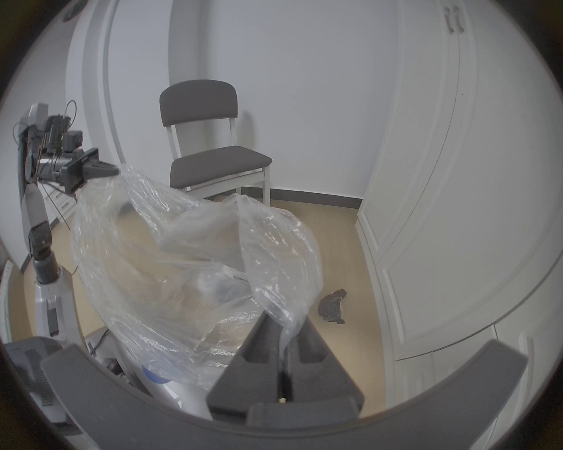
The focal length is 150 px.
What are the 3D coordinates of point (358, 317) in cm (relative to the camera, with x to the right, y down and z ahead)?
(31.8, 37.9, 52.3)

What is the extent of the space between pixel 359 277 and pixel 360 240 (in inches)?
10.29

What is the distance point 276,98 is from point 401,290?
108.6cm

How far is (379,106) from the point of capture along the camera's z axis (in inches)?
24.83

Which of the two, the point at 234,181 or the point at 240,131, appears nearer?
the point at 234,181

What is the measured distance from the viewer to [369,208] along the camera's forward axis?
754mm

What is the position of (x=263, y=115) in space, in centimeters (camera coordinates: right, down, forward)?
(-10.5, -65.8, 78.2)

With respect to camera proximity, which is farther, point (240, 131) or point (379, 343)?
point (240, 131)

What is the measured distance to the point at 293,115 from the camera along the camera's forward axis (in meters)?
0.765

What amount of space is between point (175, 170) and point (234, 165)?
242 millimetres

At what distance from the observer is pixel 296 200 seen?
3.725ft

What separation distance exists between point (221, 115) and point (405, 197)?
0.905m

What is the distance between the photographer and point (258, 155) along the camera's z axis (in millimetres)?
588

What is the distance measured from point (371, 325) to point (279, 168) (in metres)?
1.018

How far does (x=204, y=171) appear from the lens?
46.7 centimetres

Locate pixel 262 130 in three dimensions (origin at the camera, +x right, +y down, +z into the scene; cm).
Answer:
(-11.5, -58.7, 84.6)

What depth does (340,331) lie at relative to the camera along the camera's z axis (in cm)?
48.8

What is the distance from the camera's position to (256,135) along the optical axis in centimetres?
86.6

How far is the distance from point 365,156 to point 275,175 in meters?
0.616

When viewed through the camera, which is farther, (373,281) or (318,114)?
(318,114)

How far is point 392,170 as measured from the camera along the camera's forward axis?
0.531m

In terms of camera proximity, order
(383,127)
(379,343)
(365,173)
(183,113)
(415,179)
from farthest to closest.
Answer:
(365,173) → (383,127) → (183,113) → (379,343) → (415,179)

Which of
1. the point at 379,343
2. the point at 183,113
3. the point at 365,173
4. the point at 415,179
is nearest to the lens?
the point at 415,179
